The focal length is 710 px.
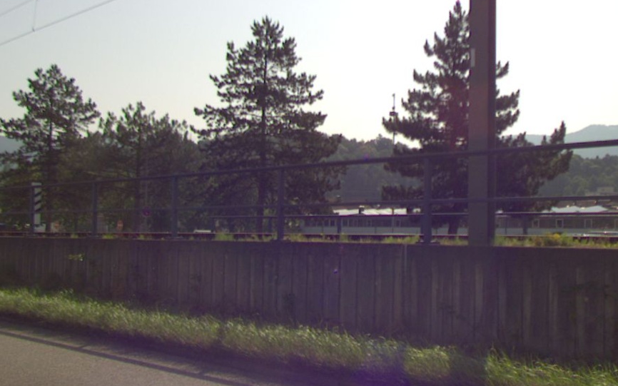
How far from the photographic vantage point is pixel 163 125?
4455 cm

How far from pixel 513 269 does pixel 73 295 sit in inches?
328

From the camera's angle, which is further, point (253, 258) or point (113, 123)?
point (113, 123)

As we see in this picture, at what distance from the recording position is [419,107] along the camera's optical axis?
95.7 feet

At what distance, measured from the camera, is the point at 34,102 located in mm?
50110

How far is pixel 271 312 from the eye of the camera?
30.1ft

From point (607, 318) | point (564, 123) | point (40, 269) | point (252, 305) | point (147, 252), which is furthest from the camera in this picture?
point (564, 123)

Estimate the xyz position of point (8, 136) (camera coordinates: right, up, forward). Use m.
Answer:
(-20.64, 3.78, 50.34)

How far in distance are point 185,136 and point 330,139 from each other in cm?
1127

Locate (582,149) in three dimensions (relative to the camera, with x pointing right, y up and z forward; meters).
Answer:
(2.63, 0.41, 6.73)

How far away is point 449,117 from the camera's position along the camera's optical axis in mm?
28169

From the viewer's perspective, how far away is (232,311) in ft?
31.7

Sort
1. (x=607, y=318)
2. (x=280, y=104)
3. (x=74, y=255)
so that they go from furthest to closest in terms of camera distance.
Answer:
(x=280, y=104) > (x=74, y=255) > (x=607, y=318)

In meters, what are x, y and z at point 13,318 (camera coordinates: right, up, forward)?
(-4.40, -1.84, 10.85)

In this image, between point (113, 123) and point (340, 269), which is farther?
point (113, 123)

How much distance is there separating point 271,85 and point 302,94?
173 centimetres

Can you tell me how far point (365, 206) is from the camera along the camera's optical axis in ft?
28.1

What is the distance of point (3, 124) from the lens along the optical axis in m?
52.0

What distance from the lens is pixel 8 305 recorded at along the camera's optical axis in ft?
36.6

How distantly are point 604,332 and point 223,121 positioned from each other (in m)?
31.5

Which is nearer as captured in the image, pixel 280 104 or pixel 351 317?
pixel 351 317

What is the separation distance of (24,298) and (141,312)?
7.95ft

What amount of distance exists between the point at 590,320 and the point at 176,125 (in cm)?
4027
